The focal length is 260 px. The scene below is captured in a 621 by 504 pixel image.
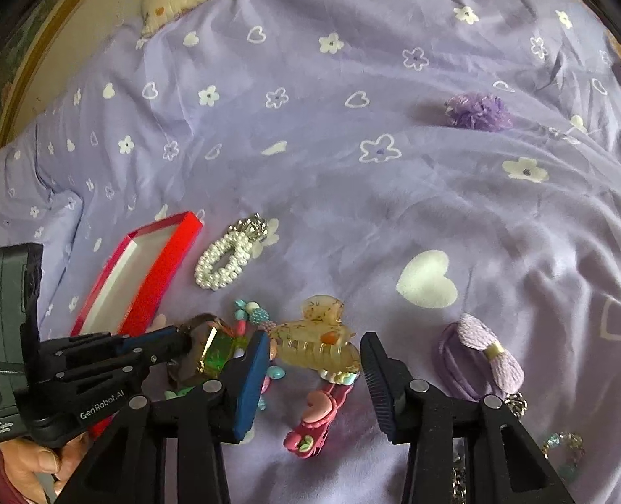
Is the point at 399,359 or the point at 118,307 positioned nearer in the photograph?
the point at 399,359

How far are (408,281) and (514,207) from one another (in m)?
0.100

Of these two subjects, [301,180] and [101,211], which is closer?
[301,180]

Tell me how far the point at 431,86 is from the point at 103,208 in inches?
29.92

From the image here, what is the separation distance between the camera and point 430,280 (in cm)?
14.2

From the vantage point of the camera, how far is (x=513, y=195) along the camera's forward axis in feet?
0.482

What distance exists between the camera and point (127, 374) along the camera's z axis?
10.8cm

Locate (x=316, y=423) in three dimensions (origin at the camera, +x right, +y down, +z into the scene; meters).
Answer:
(0.003, 0.083, 0.106)

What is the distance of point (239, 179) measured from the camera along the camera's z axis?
1.031 feet

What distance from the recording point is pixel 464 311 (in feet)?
0.399

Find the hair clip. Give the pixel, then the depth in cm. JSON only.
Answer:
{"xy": [316, 343], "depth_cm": 12.2}

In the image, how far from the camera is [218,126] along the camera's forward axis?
427 mm

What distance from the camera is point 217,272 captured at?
8.63 inches

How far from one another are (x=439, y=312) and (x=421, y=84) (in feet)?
1.124

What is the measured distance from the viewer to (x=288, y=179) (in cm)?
26.6

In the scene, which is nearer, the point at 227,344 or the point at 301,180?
the point at 227,344

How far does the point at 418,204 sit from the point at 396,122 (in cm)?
15.2

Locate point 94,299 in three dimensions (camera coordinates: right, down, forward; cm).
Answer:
(-35.6, 7.0, 31.1)
